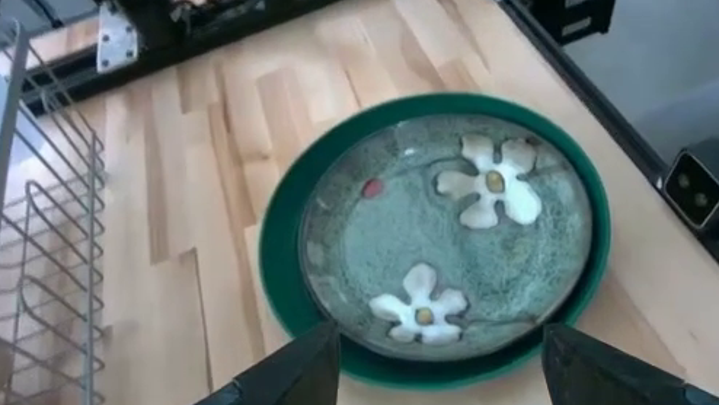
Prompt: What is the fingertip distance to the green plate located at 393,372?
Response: 19.3 centimetres.

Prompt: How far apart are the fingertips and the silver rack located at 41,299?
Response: 44.5 centimetres.

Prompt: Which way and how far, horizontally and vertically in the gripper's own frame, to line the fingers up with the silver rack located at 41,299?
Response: 32.8 centimetres to the left / 11.8 centimetres down.

